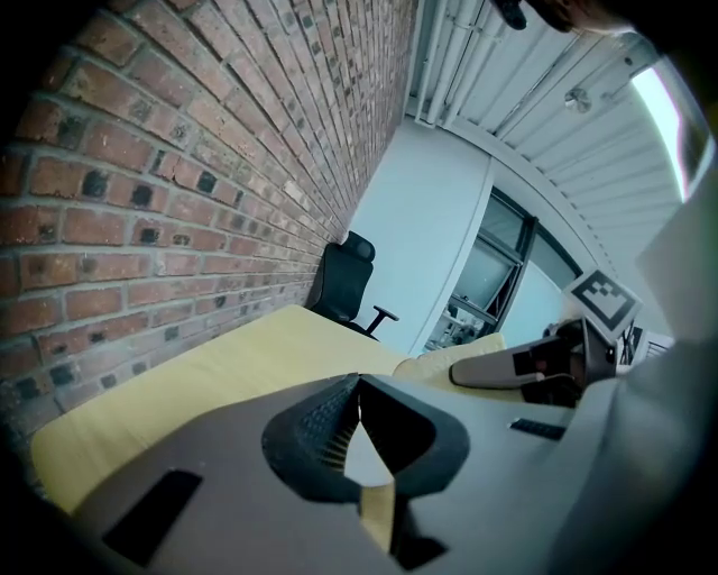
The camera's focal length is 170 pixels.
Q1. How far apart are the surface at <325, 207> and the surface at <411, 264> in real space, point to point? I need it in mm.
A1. Approximately 968 mm.

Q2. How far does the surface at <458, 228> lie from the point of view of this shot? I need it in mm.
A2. Approximately 1459 mm.

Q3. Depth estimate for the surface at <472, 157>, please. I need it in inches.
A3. Approximately 53.1 in.

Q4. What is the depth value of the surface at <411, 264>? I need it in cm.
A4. Approximately 153.1 cm.

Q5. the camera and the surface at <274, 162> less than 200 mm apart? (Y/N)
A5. N.

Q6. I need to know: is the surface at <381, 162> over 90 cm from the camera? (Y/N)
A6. Y.

